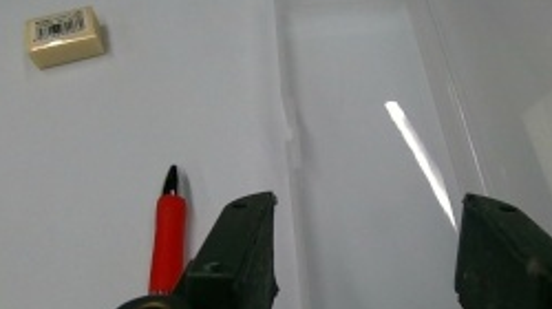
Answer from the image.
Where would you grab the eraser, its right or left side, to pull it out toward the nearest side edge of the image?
left

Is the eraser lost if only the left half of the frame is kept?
no

